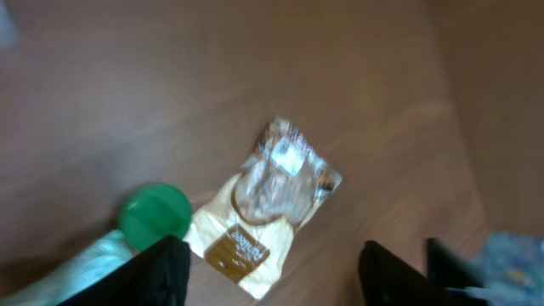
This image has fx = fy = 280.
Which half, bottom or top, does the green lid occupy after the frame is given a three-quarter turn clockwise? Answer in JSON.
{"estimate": "bottom"}
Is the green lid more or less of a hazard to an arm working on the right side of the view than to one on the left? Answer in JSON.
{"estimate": "less"}
